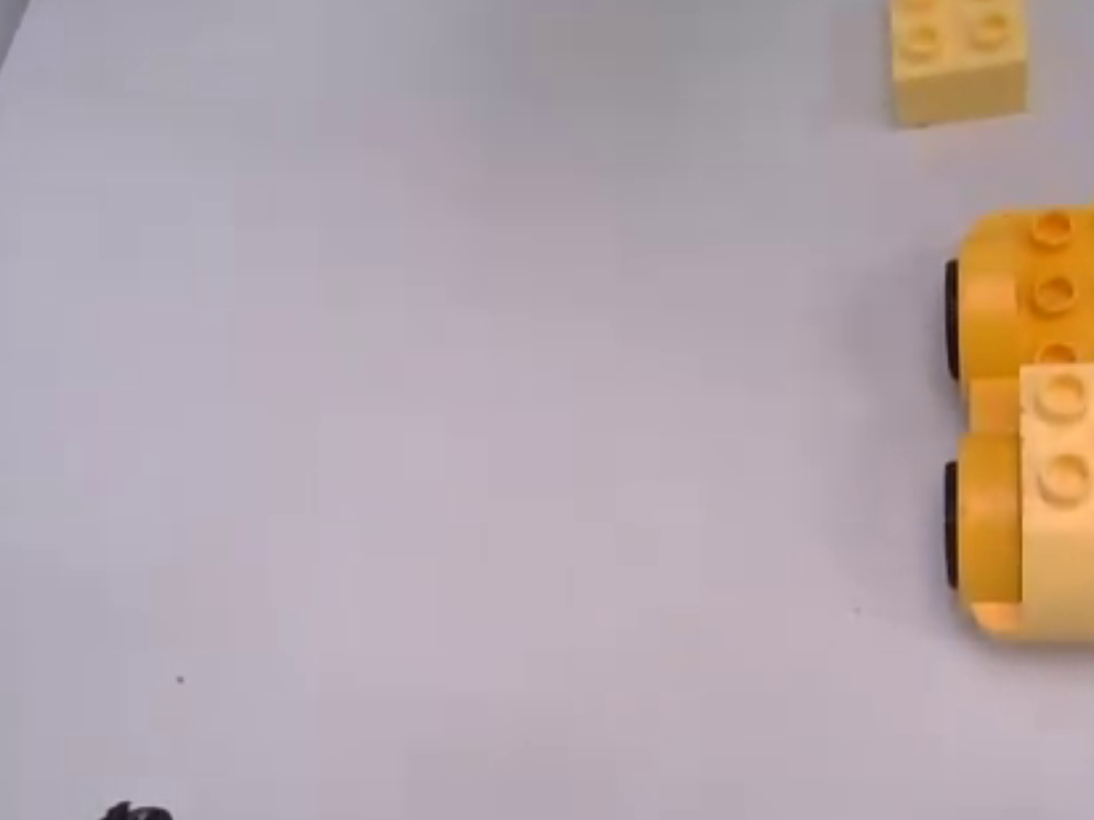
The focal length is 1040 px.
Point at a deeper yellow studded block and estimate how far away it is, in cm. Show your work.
Position in the image: (957, 9)
Opposite edges: (890, 40), (1025, 33)
Size in pixels = sqrt((1025 - 890)^2 + (40 - 33)^2) = 135 px
Physical size ≈ 3.2 cm
Depth = focal length * physical size / size in pixels = 1040 * 3.2 / 135 = 24.7 cm
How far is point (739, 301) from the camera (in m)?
0.264
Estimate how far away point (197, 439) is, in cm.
29.8
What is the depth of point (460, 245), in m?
0.295
